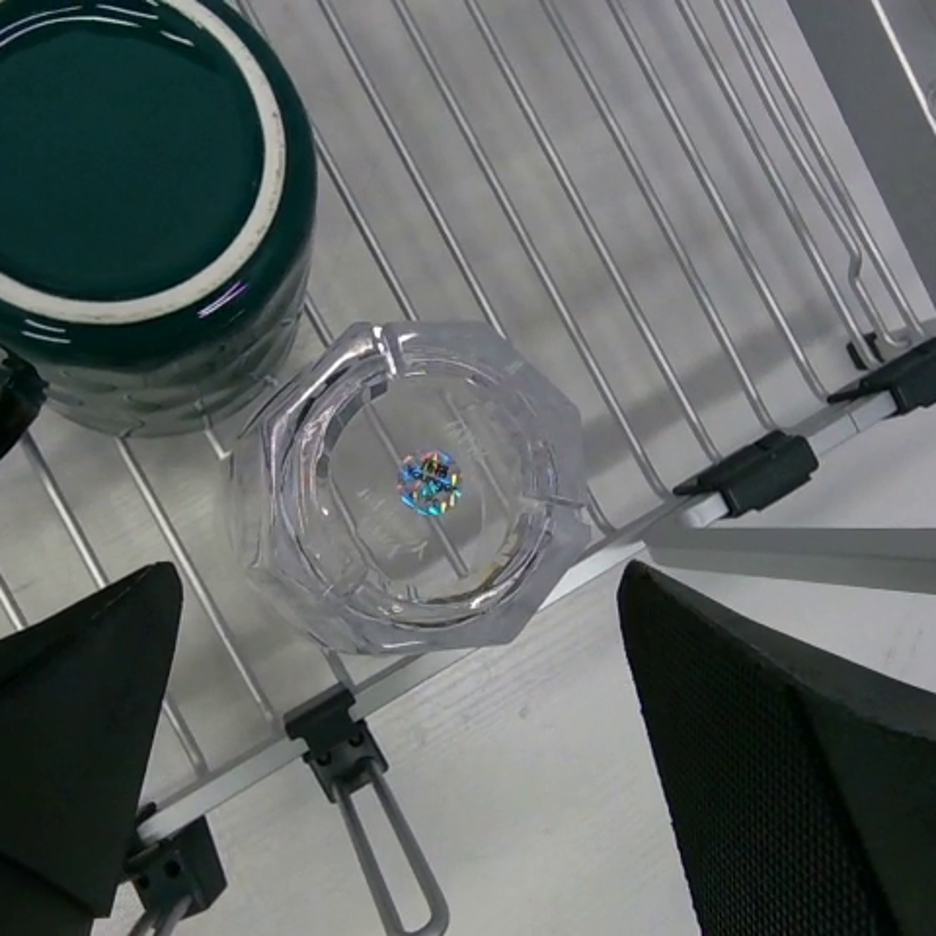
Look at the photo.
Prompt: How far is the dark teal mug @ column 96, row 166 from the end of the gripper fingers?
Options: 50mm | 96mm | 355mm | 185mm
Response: 96mm

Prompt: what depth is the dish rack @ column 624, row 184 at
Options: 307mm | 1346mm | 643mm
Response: 307mm

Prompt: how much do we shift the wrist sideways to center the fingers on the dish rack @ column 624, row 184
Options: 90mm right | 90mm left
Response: 90mm right

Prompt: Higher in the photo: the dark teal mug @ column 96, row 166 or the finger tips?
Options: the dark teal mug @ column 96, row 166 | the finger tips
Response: the dark teal mug @ column 96, row 166

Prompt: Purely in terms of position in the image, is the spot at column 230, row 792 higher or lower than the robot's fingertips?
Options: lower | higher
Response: lower

